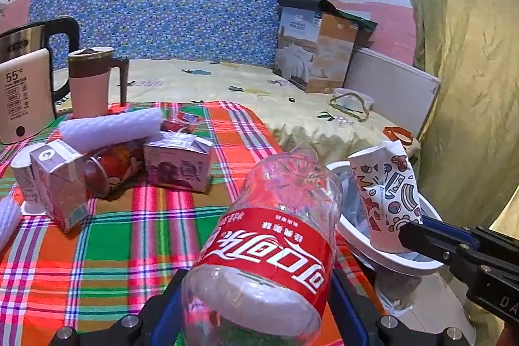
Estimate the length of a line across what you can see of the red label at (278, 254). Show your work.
Real size ≈ 5.2 cm
Edge pixels: (215, 228), (330, 275)
Size in pixels = √((330 - 215)² + (275 - 228)²) = 124 px
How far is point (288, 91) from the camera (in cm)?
111.8
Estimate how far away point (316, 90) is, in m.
1.255
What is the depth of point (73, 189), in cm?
16.6
